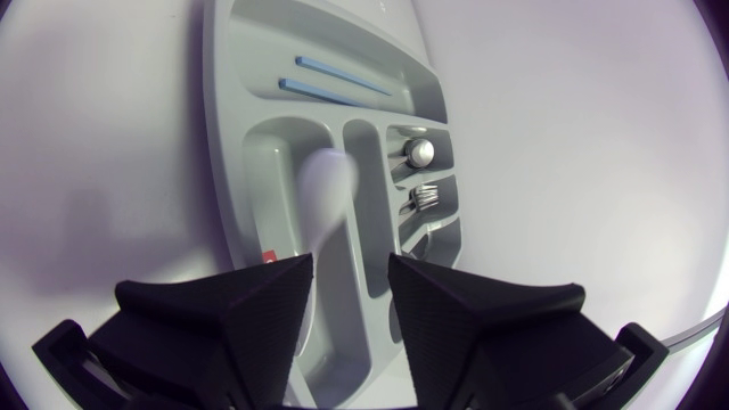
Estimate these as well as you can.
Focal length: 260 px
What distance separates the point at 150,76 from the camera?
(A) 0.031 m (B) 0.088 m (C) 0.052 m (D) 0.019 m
B

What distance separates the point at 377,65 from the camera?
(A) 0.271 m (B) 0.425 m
A

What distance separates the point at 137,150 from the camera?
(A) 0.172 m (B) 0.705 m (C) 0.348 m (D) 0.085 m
D

